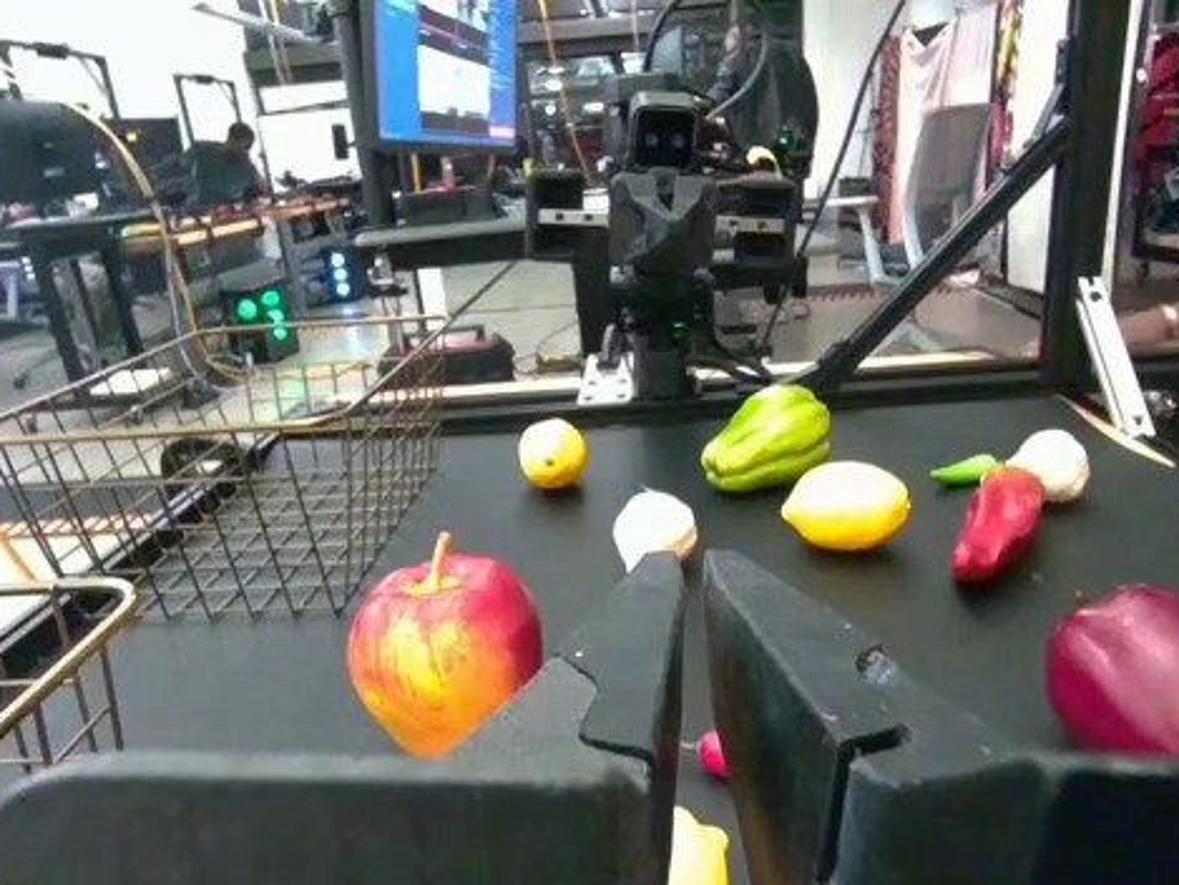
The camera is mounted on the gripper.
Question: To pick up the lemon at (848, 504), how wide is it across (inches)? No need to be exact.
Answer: approximately 2 inches

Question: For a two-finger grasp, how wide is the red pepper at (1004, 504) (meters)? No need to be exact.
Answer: approximately 0.04 meters

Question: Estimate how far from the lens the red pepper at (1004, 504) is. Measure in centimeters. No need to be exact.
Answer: approximately 46 centimeters

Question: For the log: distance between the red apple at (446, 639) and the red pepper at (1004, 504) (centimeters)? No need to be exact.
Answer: approximately 32 centimeters

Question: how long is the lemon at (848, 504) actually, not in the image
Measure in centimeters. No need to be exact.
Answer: approximately 7 centimeters

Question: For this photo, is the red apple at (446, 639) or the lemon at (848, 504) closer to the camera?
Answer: the red apple

